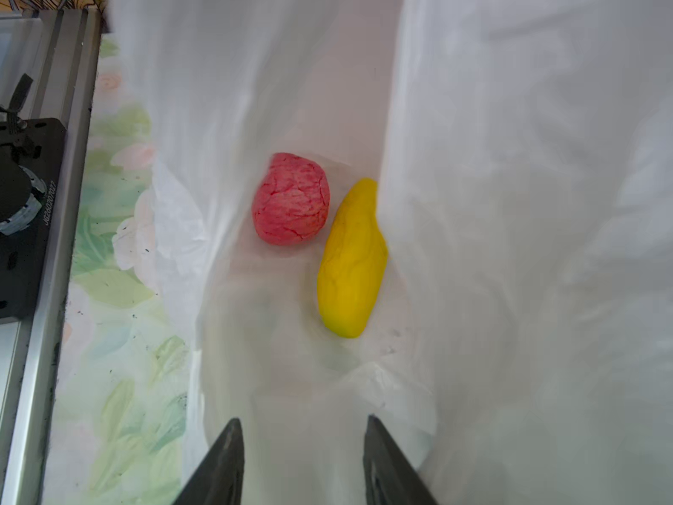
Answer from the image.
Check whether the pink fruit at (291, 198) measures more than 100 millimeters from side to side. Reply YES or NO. NO
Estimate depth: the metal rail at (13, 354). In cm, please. Depth: 20.9 centimeters.
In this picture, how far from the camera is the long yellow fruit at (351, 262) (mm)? I'd estimate 213 millimeters.
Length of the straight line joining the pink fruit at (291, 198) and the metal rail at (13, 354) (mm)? It comes to 230 millimeters.
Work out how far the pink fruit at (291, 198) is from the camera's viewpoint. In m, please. Around 0.218 meters.
